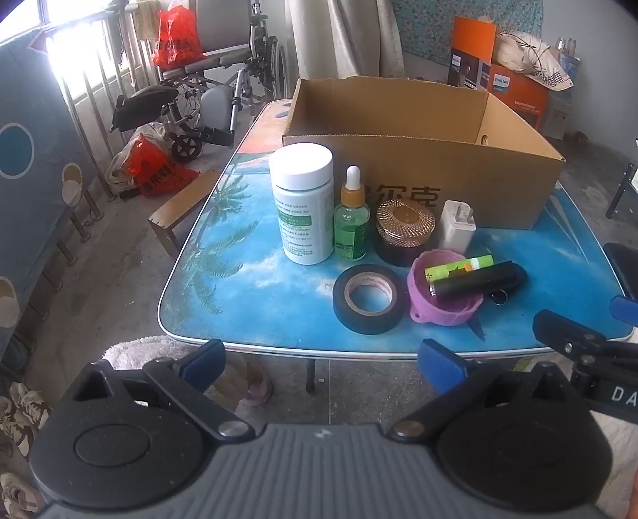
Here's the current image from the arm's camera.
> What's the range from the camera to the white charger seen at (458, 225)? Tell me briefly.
Maybe 259 mm.
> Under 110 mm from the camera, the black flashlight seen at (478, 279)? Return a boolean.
false
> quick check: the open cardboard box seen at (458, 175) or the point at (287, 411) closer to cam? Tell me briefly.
It looks like the open cardboard box seen at (458, 175) is nearer.
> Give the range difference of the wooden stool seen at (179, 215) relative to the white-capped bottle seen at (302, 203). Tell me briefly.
I'd say 579 mm.
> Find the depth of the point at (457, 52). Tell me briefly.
1176 mm.
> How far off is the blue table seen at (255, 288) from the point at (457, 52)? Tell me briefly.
About 1727 mm.
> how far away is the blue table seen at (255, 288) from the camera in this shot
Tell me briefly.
282 mm or so.
